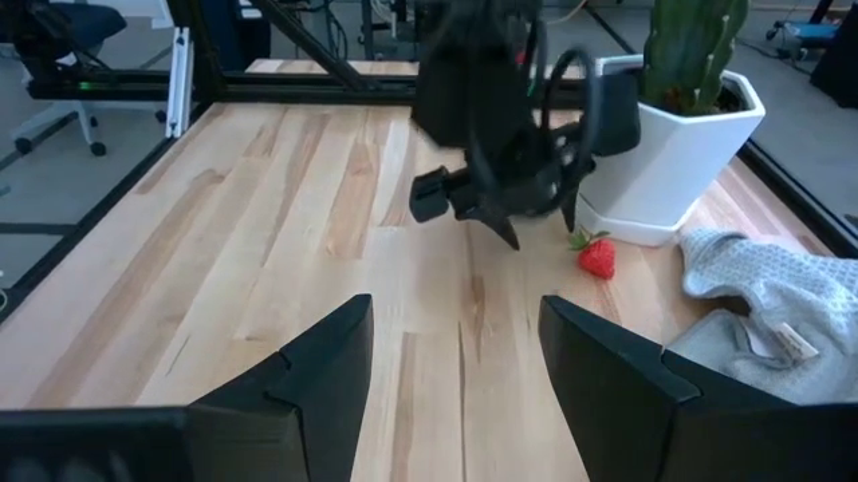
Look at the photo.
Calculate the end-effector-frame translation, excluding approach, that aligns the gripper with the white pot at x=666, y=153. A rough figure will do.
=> 175 millimeters to the right, then 1 millimeter up
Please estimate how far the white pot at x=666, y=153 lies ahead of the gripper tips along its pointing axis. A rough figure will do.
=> 242 millimeters
